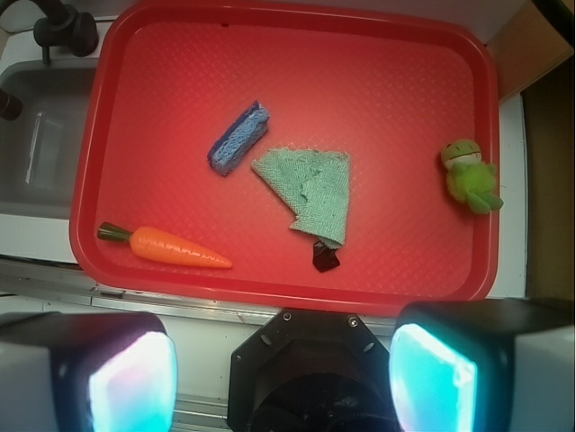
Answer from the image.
### dist the toy carrot @ x=175, y=247 to the red tray @ x=396, y=54?
Estimated: 11.7 in.

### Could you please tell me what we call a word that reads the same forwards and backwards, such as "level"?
A palindrome

### Find the distance between the grey sink @ x=36, y=148 and the spot @ x=324, y=257.
Around 12.8 in, point to point.

### Give the depth of the green plush toy @ x=470, y=175 relative to the camera.
Depth: 10.2 in.

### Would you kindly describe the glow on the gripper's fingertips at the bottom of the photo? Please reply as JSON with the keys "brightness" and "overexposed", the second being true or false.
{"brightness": "very bright", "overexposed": true}

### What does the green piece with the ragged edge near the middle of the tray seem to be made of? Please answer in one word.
Fabric

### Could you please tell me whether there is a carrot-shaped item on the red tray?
Yes, there is.

